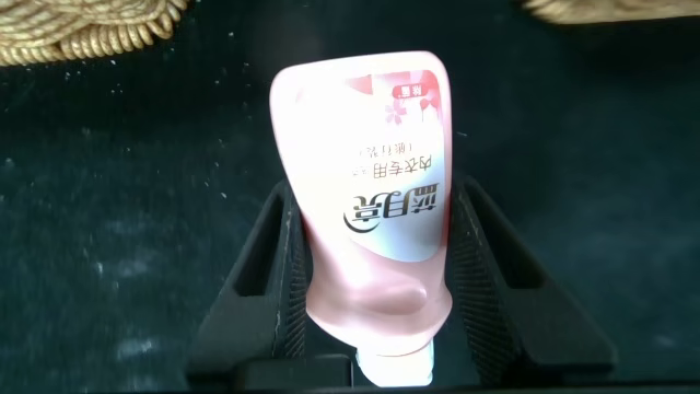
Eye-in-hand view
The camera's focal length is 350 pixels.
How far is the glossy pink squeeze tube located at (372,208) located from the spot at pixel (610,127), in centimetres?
Approximately 11.4 cm.
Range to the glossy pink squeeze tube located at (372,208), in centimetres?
Approximately 10.2 cm.
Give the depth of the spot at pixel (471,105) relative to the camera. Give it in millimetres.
Approximately 134 mm.
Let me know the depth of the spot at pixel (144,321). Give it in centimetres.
Approximately 13.5 cm.
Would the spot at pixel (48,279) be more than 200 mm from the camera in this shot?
Nope.
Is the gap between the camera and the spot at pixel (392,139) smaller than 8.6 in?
Yep.
